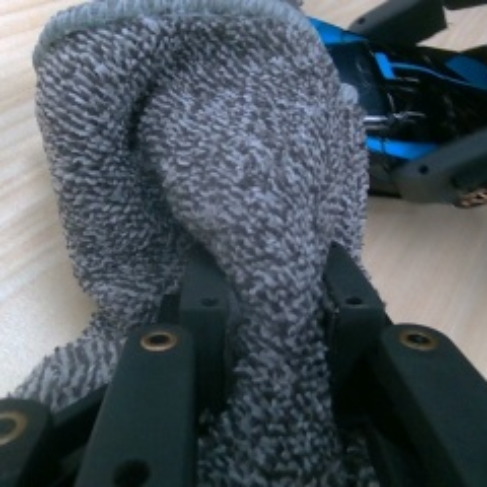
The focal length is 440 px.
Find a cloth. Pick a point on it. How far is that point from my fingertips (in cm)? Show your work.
Where the fingertips would meet: pixel (258, 272), depth ≈ 11.4 cm
Cloth: pixel (218, 183), depth ≈ 8.3 cm
Forward = object depth − fingertip depth = 8.3 − 11.4 = -3.1 cm
Right of the fingertips ≈ -1.0 cm
Down from the fingertips ≈ -1.9 cm
Distance = √(forward² + right² + down²) = √((-3.1)² + (-1.0)² + (-1.9)²) = 3.8 cm
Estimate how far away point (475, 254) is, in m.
0.21
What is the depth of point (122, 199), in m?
0.10
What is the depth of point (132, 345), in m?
0.07
